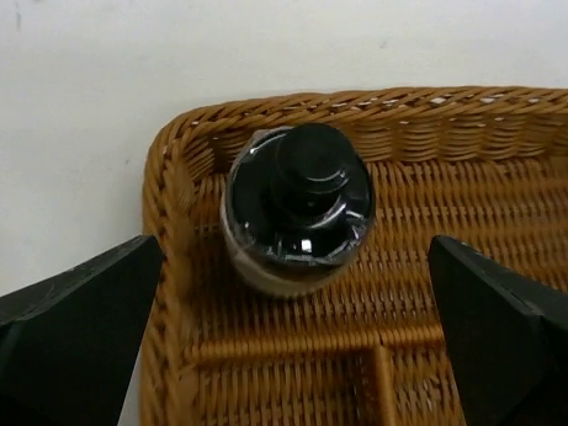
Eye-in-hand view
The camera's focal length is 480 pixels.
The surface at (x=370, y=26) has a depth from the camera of 34.9 cm.
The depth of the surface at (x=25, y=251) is 28.5 cm.
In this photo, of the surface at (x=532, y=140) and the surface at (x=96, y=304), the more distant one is the surface at (x=532, y=140).
